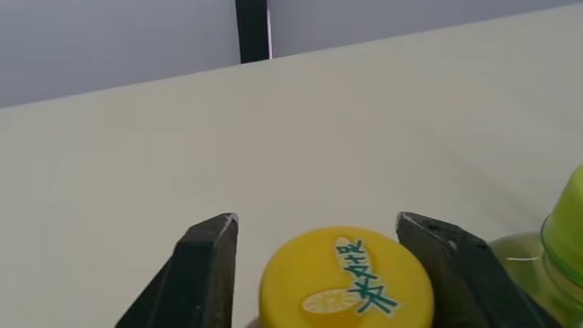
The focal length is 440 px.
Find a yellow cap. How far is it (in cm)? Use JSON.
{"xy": [348, 297], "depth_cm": 7.2}
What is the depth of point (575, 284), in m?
0.080
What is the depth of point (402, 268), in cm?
7.8
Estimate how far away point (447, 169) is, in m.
0.332
